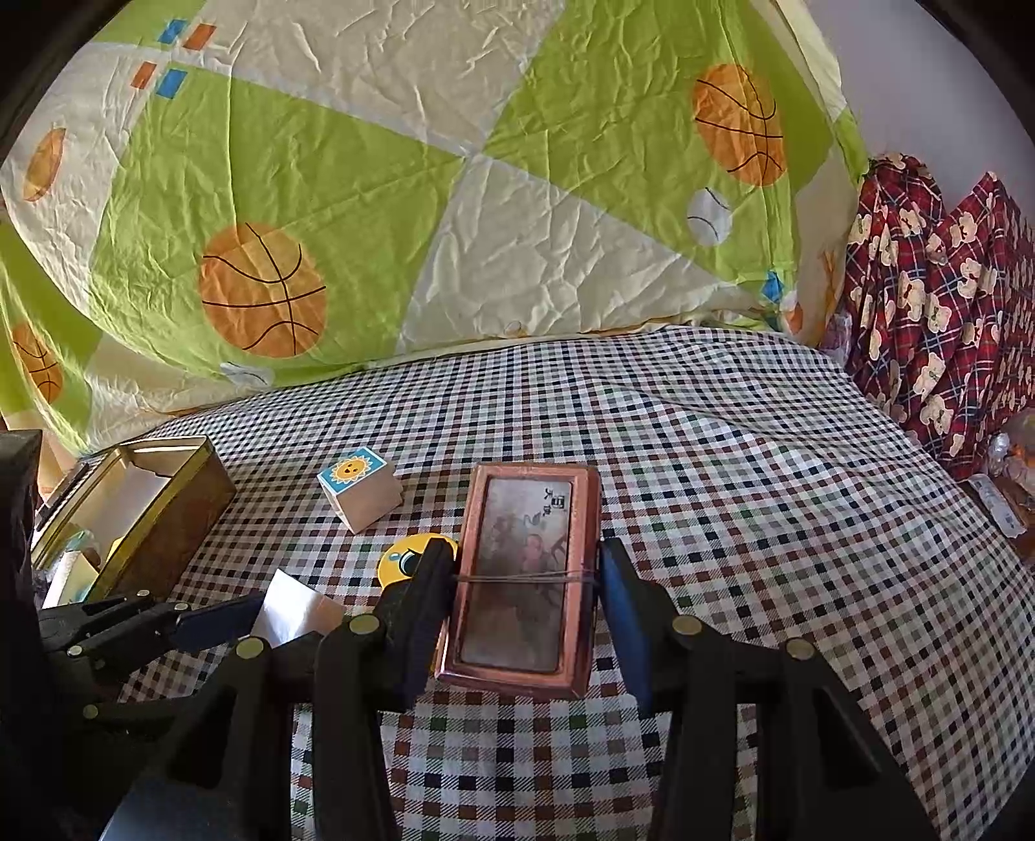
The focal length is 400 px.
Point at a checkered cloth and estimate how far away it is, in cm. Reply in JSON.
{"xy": [784, 512], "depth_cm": 19.4}
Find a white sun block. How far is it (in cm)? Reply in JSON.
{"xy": [361, 486], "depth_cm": 21.2}
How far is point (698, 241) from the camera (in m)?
0.363
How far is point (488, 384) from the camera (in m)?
0.356
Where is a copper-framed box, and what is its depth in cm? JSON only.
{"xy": [544, 669], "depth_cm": 9.3}
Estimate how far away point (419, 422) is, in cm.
31.9
